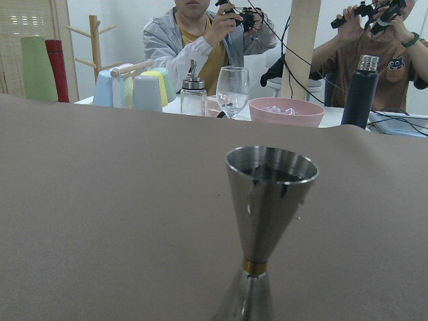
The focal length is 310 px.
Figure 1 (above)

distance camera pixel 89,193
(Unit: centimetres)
Somewhere near 34.5 cm.
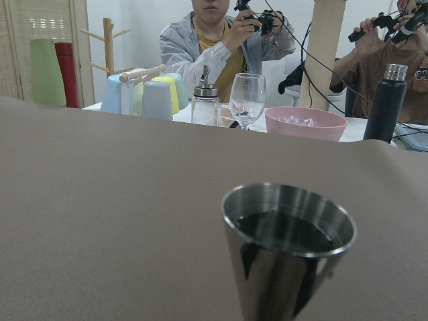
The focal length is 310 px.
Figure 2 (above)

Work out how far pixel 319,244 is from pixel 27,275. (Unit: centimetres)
It's about 21.4 cm.
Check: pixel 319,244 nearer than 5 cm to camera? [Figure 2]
no
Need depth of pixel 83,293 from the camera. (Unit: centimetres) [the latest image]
That's 21.6 cm.
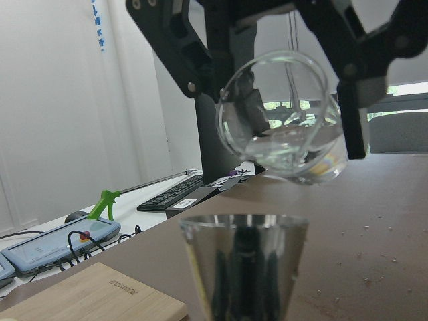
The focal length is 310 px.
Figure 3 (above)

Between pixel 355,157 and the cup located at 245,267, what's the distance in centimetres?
It's about 8.0 cm.
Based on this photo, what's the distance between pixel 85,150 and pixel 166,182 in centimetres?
Roughly 133.4 cm.
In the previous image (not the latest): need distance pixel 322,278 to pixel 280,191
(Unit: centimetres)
I'd say 4.1 cm.
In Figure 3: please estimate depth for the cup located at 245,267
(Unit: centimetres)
It's 16.6 cm away.
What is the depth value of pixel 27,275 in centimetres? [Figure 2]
I'd estimate 22.8 cm.
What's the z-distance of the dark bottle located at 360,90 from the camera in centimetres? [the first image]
That's 87.0 cm.
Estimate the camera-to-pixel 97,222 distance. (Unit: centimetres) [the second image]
Close to 29.6 cm.
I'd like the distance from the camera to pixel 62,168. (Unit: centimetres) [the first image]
Looks like 39.7 cm.
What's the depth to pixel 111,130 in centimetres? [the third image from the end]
54.1 cm.
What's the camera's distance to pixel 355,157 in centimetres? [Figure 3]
It's about 15.0 cm away.
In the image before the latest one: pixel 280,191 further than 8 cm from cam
yes
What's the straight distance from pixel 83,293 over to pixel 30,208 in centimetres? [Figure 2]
I get 13.8 cm.
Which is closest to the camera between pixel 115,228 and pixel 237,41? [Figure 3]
Pixel 237,41 is closer to the camera.
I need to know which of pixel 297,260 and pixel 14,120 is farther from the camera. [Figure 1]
Pixel 14,120, it's more distant.
